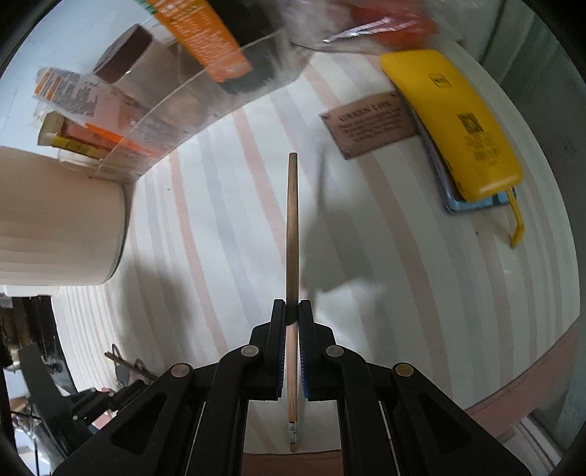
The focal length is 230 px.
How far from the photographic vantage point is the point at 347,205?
0.14 metres

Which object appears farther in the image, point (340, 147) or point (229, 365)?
point (340, 147)

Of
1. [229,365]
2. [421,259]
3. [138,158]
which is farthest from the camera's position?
[138,158]

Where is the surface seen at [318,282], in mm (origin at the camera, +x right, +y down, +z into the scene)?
(17, 22, 146)

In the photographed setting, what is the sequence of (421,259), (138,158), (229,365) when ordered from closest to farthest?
(229,365), (421,259), (138,158)

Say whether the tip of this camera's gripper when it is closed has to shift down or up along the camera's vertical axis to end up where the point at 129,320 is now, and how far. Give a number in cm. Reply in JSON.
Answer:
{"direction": "down", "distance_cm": 4.4}

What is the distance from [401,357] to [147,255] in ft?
0.78

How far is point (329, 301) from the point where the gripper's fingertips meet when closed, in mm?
27

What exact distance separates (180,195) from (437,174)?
0.21 metres

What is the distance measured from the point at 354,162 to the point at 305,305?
102 millimetres

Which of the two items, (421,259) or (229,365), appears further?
(421,259)

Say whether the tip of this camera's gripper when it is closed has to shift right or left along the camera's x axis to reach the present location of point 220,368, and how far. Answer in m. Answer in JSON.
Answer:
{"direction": "left", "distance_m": 0.025}

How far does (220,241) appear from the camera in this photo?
0.549 ft

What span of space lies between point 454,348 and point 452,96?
0.598 feet

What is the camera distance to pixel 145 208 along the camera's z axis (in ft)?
0.65

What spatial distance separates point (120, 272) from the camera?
0.664ft

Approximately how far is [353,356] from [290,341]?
1.94 inches

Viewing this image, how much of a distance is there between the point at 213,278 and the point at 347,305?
0.10 m

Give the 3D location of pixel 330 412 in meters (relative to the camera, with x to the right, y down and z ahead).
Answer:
(0.030, 0.125, 0.137)

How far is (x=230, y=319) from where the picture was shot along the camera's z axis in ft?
0.53

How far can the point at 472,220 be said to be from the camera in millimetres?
120

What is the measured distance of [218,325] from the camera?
16.2 centimetres

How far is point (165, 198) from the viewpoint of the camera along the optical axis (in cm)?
18.9

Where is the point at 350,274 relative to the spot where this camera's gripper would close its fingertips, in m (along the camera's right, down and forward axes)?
(0.037, -0.020, 0.012)

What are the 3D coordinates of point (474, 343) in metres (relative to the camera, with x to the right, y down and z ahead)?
(0.133, 0.069, 0.113)

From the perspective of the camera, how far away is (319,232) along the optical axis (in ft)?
0.48

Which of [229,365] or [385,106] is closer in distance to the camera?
[229,365]
